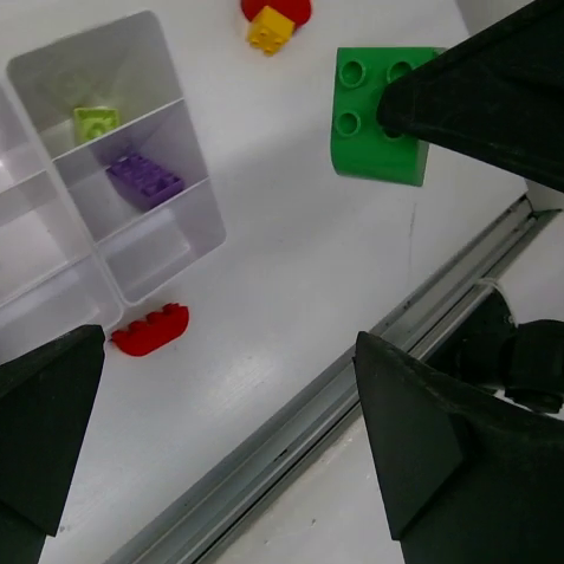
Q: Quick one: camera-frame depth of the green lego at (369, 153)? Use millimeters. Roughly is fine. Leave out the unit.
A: 164
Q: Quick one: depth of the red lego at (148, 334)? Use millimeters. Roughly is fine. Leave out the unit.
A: 357
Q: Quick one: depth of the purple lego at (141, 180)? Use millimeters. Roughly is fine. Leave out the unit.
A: 345
